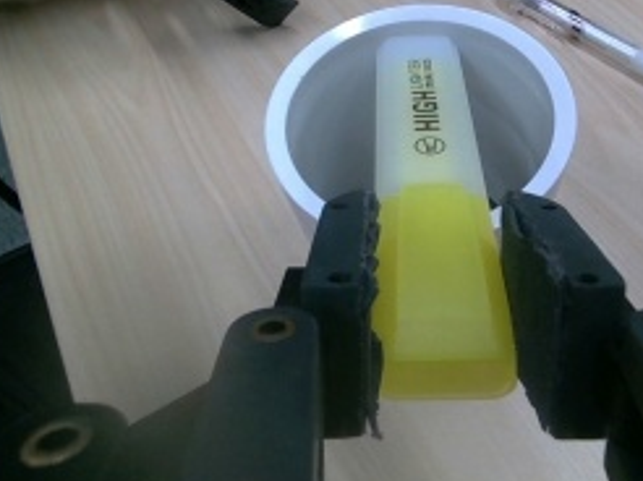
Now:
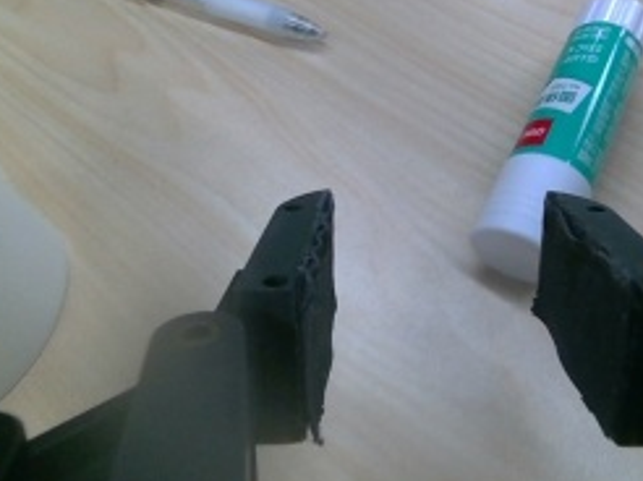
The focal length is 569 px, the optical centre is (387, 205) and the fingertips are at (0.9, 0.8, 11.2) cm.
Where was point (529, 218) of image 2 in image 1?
out of view
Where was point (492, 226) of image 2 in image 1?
out of view
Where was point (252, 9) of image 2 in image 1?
out of view
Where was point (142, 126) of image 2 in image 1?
[576, 153]
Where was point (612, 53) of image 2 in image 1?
out of view
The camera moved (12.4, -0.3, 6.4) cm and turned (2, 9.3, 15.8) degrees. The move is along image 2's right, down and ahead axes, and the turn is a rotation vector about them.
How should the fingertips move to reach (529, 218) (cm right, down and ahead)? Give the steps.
Same point in image 1: out of view, so can't triangulate
Depth by eye ≈ 14.1 cm
Right of the camera = (x − centre x) × depth / focal length = (529 − 387) × 14.1 / 569 = 3.5 cm
Down from the camera = (y − centre y) × depth / focal length = (218 − 205) × 14.1 / 569 = 0.3 cm
From the fingertips = (right, down, depth) − fingertips = (3.5, 0.3, 14.1) − (0.9, 0.8, 11.2) = (2.6, -0.5, 2.9) cm
Between the fingers? no
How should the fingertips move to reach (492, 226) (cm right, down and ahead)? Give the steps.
Same point in image 1: out of view, so can't triangulate
Depth by eye ≈ 14.3 cm
Right of the camera = (x − centre x) × depth / focal length = (492 − 387) × 14.3 / 569 = 2.6 cm
Down from the camera = (y − centre y) × depth / focal length = (226 − 205) × 14.3 / 569 = 0.5 cm
From the fingertips = (right, down, depth) − fingertips = (2.6, 0.5, 14.3) − (0.9, 0.8, 11.2) = (1.7, -0.3, 3.1) cm
Between the fingers? no
